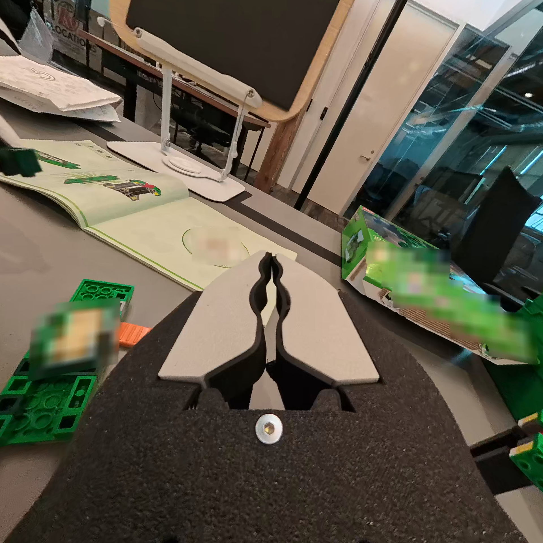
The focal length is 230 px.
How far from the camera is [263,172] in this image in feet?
8.008

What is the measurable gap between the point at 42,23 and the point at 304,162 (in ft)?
9.909

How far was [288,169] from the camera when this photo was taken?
11.774 ft

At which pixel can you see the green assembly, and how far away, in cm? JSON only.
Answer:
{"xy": [44, 411], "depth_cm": 10.6}

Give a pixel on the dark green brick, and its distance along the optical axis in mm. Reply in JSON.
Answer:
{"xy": [20, 162], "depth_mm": 99}

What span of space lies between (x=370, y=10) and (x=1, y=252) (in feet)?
13.236

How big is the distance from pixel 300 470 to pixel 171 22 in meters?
0.533

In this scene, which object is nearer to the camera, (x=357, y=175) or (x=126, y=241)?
(x=126, y=241)

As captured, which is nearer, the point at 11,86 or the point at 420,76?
the point at 11,86

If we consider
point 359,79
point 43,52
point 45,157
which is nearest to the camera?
point 45,157

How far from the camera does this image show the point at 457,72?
2809mm

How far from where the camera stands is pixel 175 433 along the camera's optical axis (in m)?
0.049

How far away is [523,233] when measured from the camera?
2.931 metres

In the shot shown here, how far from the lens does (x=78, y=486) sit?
4.4 cm

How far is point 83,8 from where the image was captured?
7.905 feet

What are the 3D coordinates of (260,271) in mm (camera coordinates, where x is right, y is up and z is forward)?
(-5, 0, 108)

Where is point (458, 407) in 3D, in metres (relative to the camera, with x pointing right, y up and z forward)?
(0.197, -0.143, 0.240)

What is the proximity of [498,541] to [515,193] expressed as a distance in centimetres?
117.8

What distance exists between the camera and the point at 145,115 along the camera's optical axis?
225.6 cm
